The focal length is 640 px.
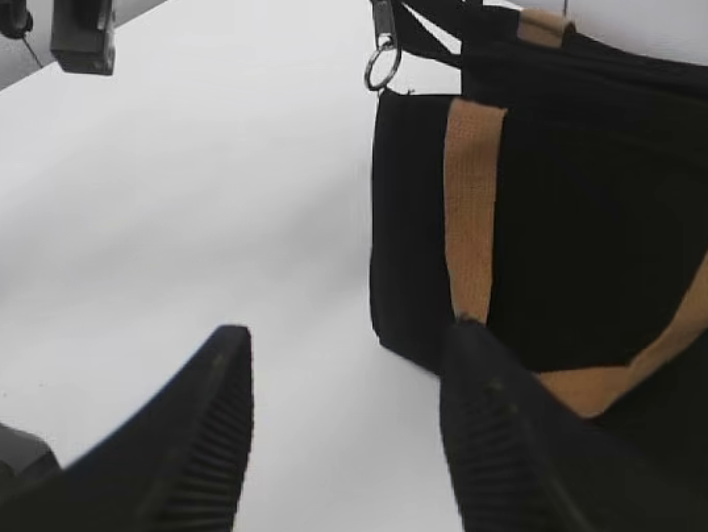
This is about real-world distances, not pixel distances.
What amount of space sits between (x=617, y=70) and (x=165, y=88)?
1.609 ft

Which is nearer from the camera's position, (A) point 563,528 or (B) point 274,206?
(A) point 563,528

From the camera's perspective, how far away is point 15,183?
1.975 feet

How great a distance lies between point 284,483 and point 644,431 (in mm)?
202

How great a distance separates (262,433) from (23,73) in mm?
587

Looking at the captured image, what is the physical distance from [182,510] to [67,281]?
48.8 centimetres

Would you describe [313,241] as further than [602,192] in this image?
Yes

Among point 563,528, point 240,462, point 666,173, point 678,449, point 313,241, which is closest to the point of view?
point 563,528

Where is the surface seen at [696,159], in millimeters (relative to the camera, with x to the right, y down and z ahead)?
(135, -42, 256)

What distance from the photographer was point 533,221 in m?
0.31

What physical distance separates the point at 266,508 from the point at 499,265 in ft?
0.64

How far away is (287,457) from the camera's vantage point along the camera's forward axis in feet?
1.30

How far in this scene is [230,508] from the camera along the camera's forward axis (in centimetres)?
10.5

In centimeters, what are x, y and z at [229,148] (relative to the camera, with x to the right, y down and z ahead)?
(-11.3, -10.7, 58.1)

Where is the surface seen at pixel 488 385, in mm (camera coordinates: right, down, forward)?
(19, 17, 94)

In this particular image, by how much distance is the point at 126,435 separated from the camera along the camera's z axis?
0.08 meters

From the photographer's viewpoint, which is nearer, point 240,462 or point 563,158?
point 240,462

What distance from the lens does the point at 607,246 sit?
0.29 meters

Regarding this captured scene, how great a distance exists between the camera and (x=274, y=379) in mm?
431

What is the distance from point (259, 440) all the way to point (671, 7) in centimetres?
49.8

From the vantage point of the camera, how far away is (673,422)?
32.7 centimetres

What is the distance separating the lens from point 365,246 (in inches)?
19.08

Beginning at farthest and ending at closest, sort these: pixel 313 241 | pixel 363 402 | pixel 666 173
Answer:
pixel 313 241, pixel 363 402, pixel 666 173
